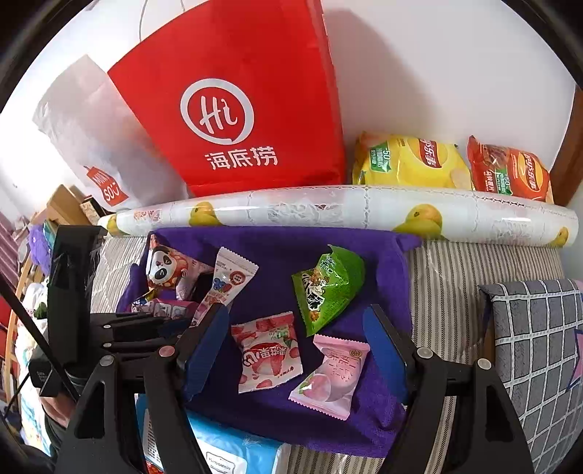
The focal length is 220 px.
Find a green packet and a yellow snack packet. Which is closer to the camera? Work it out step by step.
Green packet: pixel (324, 288), depth ~ 19.1 cm
Yellow snack packet: pixel (391, 160), depth ~ 24.2 cm
Depths: 19.1 < 24.2
Answer: green packet
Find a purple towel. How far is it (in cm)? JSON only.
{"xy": [282, 252], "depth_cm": 25.3}
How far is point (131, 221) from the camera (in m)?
0.30
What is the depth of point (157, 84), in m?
0.15
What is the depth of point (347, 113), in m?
0.28
